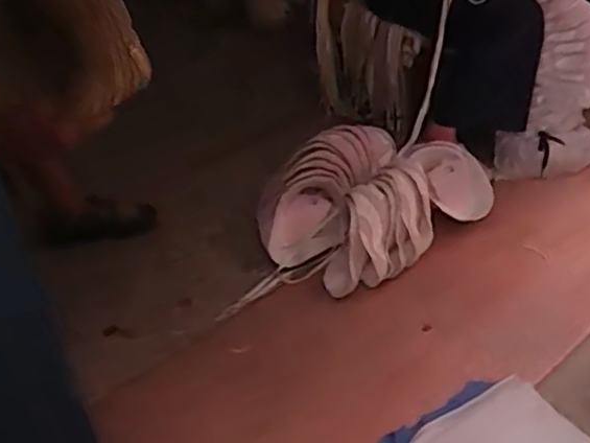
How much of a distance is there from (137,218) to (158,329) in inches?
17.64

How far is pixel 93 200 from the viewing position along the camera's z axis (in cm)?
165.3

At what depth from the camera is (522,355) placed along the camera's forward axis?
1.179 meters

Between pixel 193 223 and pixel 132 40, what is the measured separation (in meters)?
0.867

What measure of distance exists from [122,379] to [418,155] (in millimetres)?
803

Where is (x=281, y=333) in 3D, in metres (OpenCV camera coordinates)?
(-0.026, 0.216, 1.288)

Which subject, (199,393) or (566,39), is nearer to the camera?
(199,393)

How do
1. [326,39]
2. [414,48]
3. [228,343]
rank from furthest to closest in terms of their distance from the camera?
[326,39] > [414,48] > [228,343]

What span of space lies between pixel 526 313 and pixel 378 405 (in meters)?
0.347

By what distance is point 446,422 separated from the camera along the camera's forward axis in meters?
1.047

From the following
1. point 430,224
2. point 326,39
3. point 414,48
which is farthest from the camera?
point 326,39

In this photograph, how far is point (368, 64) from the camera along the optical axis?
1802 millimetres

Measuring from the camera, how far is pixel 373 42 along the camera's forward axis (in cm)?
174.5

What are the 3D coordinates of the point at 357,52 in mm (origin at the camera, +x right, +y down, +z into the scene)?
(169, -454, 1798)

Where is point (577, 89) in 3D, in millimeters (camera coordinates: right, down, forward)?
(650, -304, 1517)

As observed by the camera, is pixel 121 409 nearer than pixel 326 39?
Yes

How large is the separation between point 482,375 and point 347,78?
100.2cm

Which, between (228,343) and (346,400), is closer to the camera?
(346,400)

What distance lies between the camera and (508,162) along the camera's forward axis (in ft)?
5.368

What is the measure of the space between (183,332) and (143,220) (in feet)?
1.542

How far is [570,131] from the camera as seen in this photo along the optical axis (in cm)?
158.6

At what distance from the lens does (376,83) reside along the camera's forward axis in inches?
71.35

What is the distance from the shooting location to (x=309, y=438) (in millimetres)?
1082
